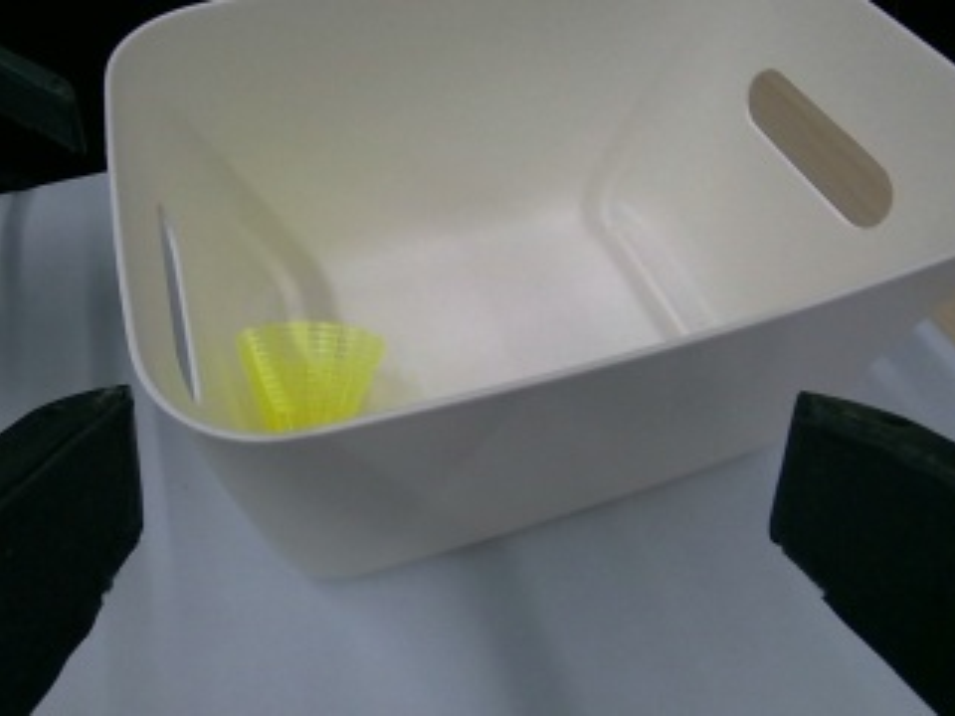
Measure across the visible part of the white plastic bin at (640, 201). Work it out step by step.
Actual span ~ 22.7 cm
Edge pixels: (123, 287), (953, 287)
Span in the image = 953 - 123 = 830 px
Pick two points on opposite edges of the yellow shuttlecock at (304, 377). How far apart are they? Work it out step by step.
Actual span ~ 5.3 cm
Edge pixels: (249, 377), (371, 377)
Span in the image = 371 - 249 = 122 px
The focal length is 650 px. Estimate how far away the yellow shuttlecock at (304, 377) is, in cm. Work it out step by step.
Depth = focal length * actual span / span in the image = 650 * 5.3 / 122 = 28.2 cm
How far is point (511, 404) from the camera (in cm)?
14.9
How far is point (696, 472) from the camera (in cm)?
28.9
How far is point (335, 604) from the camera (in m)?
0.262
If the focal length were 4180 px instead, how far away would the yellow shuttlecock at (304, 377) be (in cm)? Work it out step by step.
Depth = focal length * actual span / span in the image = 4180 * 5.3 / 122 = 181.6 cm
